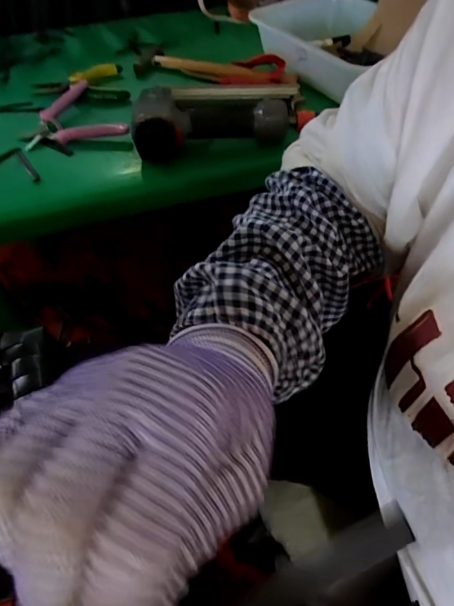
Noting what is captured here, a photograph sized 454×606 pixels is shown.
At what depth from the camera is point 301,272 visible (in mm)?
229

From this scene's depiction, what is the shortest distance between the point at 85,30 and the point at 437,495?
0.916m

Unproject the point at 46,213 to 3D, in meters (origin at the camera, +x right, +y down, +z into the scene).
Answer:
(-0.215, -0.106, 0.469)

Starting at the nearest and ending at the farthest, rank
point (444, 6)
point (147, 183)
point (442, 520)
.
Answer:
1. point (444, 6)
2. point (442, 520)
3. point (147, 183)

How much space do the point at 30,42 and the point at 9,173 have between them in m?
0.419

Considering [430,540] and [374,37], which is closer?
[430,540]

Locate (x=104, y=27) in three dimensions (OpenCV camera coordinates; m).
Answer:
(-0.235, -0.529, 0.756)

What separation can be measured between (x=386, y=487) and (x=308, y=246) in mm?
196

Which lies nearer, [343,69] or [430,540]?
[430,540]

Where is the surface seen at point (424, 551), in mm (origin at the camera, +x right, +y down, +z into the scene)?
(132, 165, 263)

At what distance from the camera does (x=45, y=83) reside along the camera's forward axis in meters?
0.607

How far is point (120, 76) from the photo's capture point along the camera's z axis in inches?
25.71

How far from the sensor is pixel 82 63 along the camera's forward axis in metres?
0.732

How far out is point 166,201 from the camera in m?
0.508

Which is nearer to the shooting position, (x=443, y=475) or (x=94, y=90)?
(x=443, y=475)

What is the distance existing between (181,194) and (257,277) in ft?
1.095

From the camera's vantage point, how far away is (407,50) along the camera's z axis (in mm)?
230

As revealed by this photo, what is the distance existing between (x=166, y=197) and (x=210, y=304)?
33.8cm

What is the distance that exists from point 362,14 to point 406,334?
715mm

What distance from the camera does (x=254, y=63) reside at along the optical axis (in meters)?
0.637

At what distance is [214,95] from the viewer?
560 mm

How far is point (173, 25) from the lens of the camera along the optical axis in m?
0.758

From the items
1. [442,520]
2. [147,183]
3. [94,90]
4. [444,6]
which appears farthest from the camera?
[94,90]
